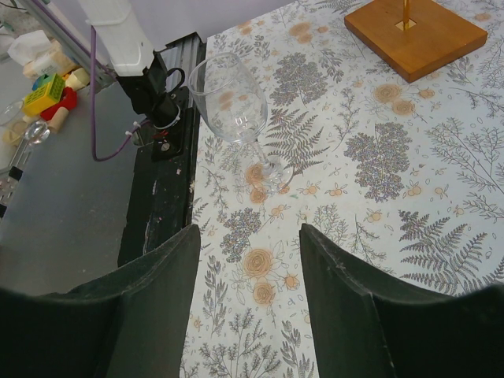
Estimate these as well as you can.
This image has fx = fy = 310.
Straight-line range from the fingertips to the patterned cloth @ 399,177: 320 millimetres.
